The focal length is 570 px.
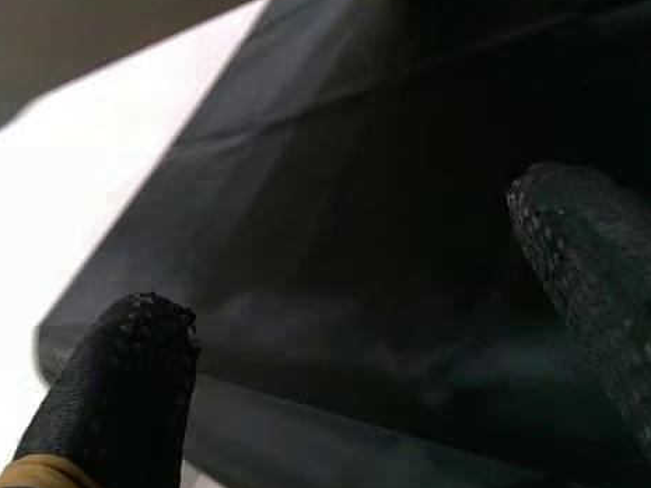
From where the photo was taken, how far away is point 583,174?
0.309ft

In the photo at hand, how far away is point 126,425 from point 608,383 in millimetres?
63

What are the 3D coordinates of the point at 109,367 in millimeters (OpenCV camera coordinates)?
(-29, 16, 74)

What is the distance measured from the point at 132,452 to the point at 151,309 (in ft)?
0.085

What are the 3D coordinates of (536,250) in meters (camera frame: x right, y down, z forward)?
(0.034, 0.001, 0.094)

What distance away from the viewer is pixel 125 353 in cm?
7.8

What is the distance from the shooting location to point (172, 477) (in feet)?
0.253

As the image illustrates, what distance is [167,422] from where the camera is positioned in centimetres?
8.0

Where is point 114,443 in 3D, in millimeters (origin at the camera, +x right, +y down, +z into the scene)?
(-26, 25, 68)

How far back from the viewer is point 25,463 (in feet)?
0.197

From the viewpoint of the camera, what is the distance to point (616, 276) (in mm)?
73

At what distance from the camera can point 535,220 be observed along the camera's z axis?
0.093 metres

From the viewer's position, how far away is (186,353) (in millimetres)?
94

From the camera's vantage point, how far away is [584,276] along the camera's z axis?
79 mm
